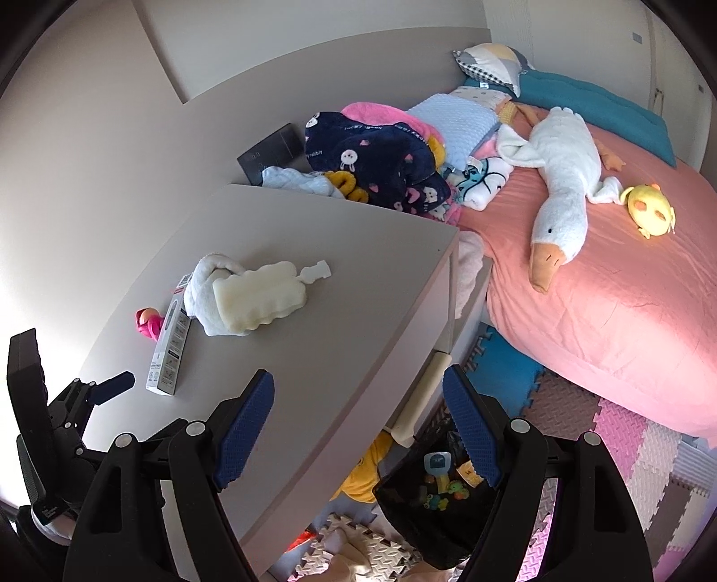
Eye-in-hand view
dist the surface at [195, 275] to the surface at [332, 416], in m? 0.186 metres.
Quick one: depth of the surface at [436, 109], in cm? 72.3 centimetres.
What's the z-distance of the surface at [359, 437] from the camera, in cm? 26.9 centimetres.
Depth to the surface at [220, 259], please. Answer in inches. 9.7 inches.
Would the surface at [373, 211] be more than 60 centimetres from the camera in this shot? No.
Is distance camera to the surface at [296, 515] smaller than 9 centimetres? No.
